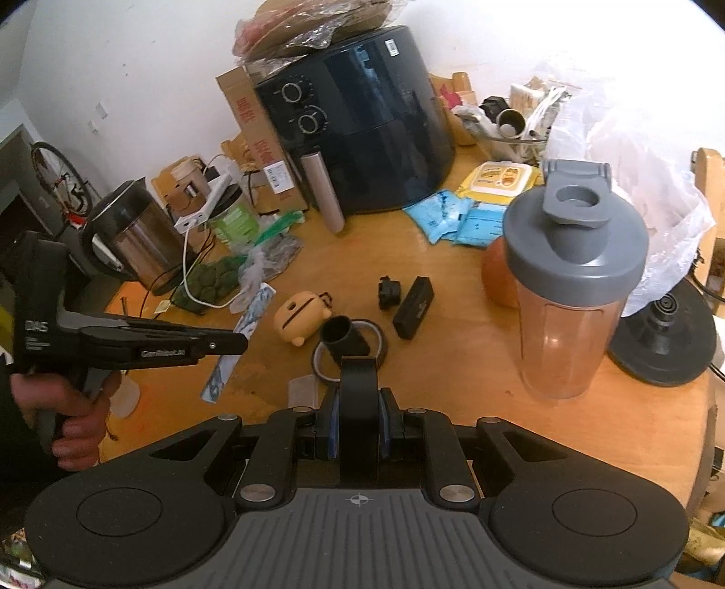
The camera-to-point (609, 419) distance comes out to 22.6 centimetres.
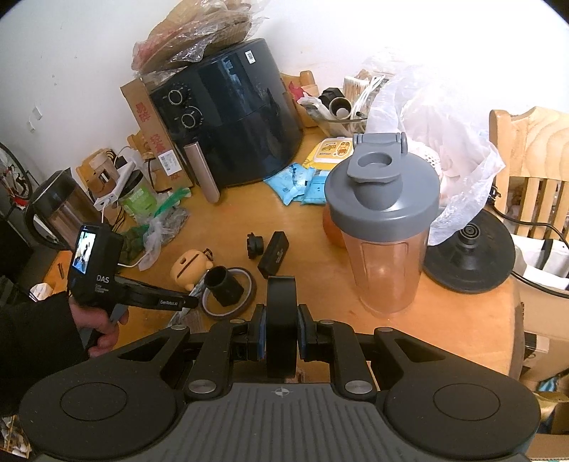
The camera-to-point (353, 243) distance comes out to 20.7 centimetres.
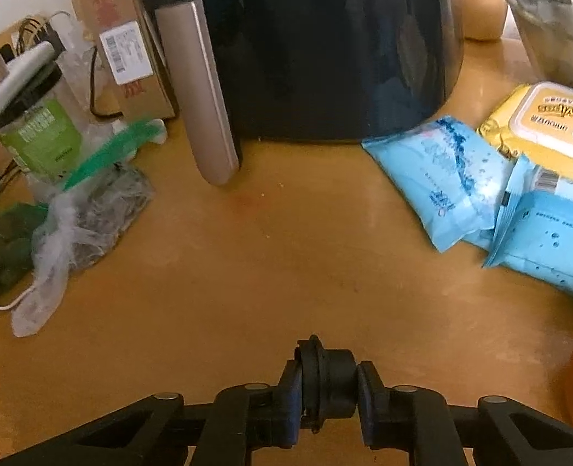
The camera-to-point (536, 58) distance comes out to 27.6 centimetres.
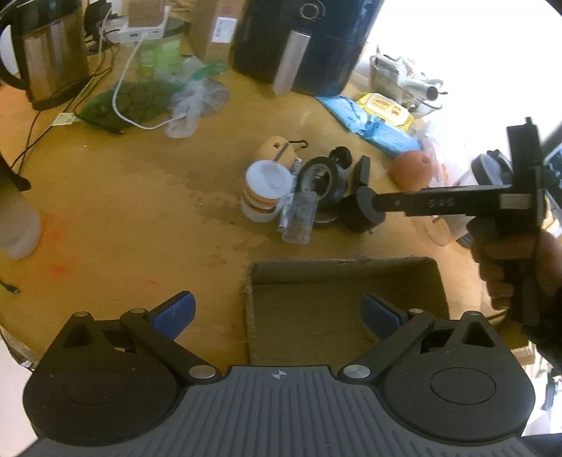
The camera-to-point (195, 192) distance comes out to 32.4 centimetres.
